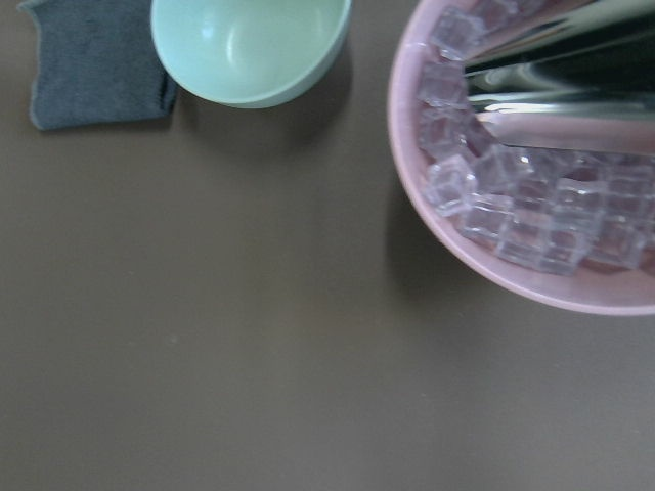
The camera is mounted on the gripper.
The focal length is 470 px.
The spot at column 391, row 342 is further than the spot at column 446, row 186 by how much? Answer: 55mm.
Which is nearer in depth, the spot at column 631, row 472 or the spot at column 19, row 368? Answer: The spot at column 631, row 472.
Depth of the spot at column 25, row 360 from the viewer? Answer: 390mm.
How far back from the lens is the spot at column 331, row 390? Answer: 330mm.
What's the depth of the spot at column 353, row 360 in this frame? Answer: 327mm.
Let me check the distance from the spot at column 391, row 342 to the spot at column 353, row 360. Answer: 29mm.
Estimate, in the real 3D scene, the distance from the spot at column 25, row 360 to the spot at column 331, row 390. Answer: 260mm.
